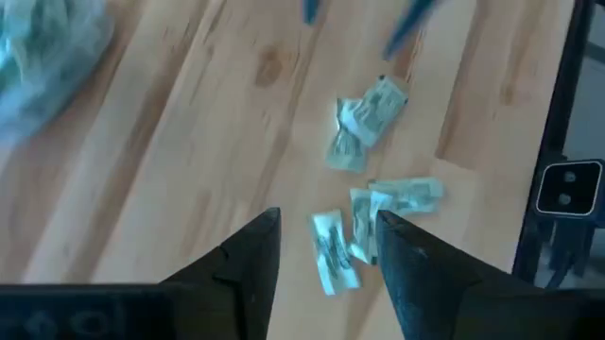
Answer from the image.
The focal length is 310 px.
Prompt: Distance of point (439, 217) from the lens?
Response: 256 millimetres

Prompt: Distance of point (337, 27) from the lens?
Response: 262 millimetres

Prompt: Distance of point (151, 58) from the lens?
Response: 239 millimetres

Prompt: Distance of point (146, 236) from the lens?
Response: 226 millimetres

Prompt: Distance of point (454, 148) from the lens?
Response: 264 millimetres

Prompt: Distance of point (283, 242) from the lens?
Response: 238 millimetres

